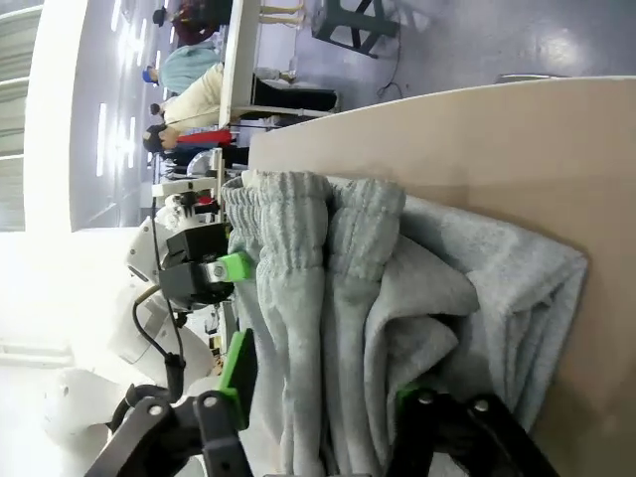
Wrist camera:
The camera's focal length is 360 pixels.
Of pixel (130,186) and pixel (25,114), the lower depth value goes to pixel (25,114).
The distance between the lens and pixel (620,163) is 0.07 m.
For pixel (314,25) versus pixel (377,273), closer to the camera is pixel (377,273).
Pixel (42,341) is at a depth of 3.47 m.
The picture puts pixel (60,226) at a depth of 3.38 m.
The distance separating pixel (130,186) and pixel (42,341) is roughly 3.37 m.
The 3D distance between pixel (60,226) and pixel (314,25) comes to 3.53 m.
